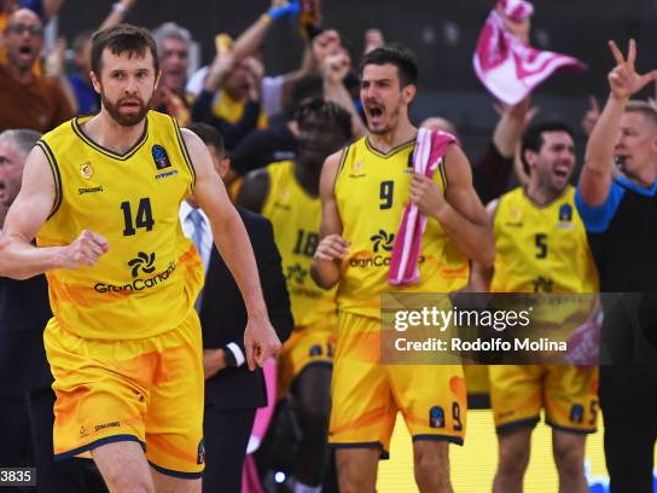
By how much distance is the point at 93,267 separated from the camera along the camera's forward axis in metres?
10.9

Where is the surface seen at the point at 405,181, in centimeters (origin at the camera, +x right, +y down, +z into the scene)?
(39, -33, 1381)

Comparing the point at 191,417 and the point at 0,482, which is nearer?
the point at 191,417

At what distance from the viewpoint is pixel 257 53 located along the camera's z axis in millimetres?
21497

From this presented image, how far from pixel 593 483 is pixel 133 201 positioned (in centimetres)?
657

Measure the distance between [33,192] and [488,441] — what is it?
734 cm

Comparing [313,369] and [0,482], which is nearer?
[0,482]

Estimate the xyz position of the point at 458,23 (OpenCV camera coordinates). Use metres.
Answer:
(1.18, -2.03, 24.76)

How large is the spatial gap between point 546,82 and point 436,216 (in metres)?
11.7

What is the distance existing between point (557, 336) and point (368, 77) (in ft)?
8.81

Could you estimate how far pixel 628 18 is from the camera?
83.5 feet

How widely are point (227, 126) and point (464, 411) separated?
19.5 ft

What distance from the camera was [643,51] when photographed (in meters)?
25.4

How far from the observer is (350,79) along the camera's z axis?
1941 centimetres

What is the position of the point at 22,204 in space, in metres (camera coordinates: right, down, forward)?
(-1.17, -0.16, 10.37)

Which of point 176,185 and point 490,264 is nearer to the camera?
point 176,185

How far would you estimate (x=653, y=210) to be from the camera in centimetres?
1417

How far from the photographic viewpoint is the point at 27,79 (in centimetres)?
1863

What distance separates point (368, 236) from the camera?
1381 centimetres

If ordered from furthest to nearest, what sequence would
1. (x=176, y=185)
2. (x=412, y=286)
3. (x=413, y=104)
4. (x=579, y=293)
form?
(x=413, y=104), (x=579, y=293), (x=412, y=286), (x=176, y=185)

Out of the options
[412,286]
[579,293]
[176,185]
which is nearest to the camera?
[176,185]

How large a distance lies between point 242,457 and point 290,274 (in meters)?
3.65

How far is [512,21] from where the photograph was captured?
18.9 metres
